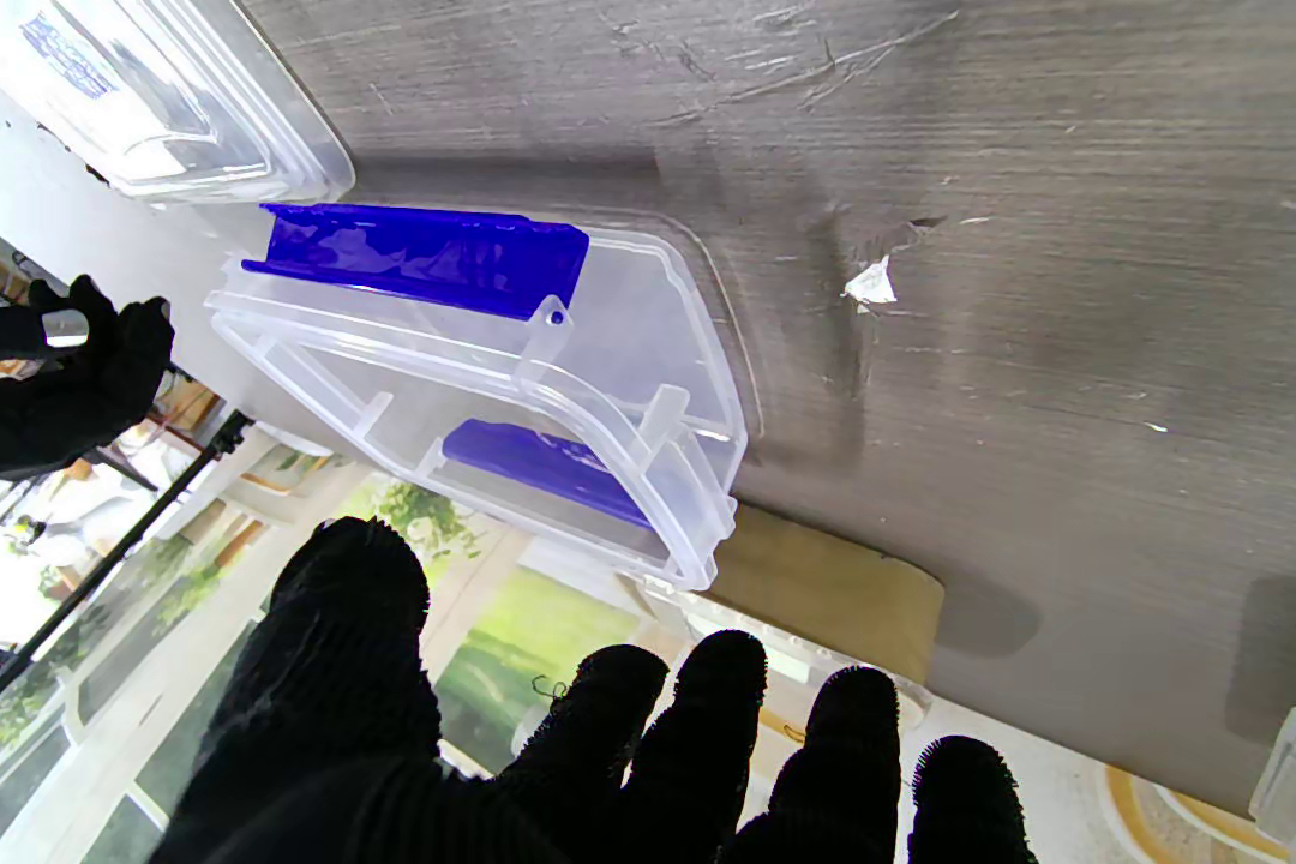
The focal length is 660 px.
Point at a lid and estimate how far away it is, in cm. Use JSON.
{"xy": [493, 343], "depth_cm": 17.1}
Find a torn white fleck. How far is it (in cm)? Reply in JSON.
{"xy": [867, 286], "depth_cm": 17.0}
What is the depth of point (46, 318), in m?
0.267
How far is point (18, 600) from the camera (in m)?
2.242
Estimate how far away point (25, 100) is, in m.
0.344
